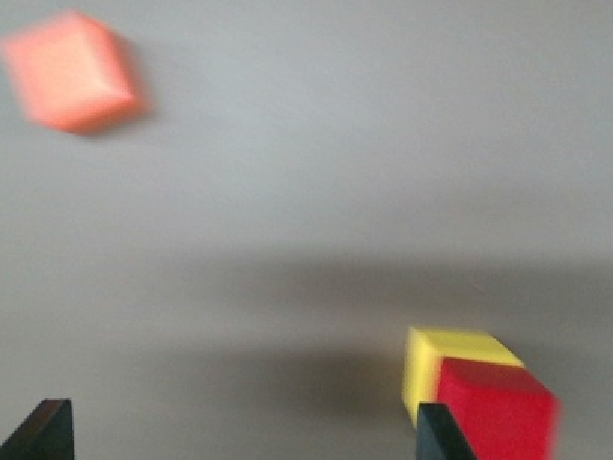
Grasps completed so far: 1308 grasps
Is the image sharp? No, it's blurry.
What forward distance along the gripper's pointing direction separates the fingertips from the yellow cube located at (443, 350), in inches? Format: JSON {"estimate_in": 6.6}
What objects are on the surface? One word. Blocks
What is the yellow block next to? The yellow block is right next to a red block.
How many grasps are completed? 1308 grasps have been completed so far.
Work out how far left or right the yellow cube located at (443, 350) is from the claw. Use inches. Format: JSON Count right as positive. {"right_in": 4.0}
